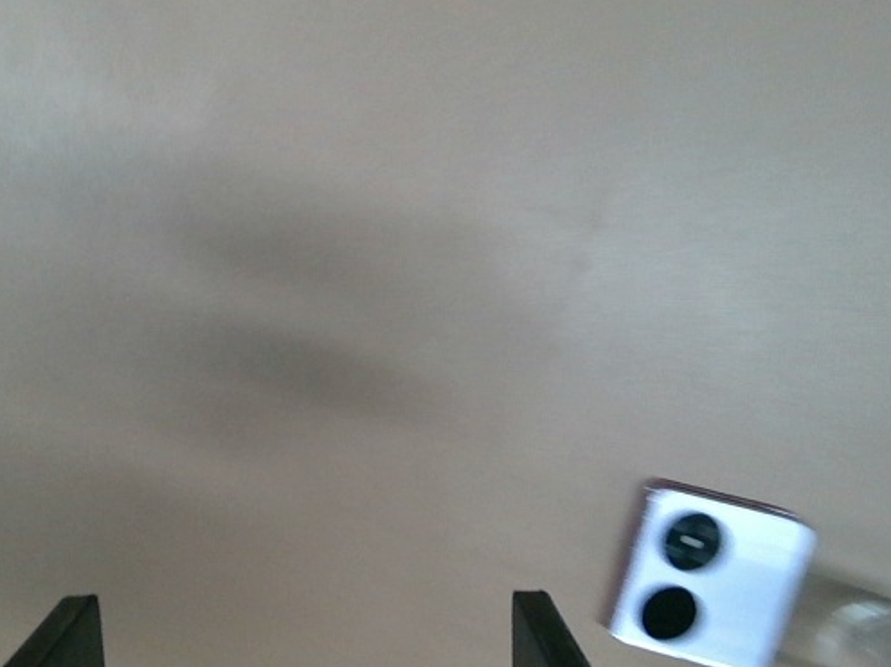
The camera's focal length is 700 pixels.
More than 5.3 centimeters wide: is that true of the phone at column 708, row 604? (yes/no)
yes
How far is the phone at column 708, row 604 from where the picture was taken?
about 35.2 centimeters
